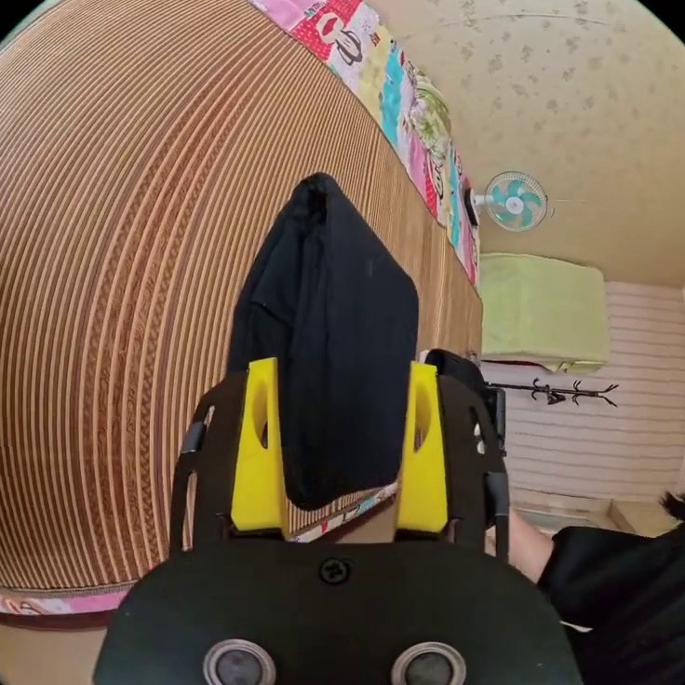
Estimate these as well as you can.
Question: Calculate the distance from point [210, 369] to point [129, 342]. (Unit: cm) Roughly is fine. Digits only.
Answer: 8

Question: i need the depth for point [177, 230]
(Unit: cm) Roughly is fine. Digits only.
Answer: 21

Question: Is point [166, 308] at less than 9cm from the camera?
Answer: no

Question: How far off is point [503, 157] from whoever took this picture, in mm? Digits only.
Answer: 1098

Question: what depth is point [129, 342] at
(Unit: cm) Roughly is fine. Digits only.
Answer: 18

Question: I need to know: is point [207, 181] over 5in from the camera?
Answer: yes

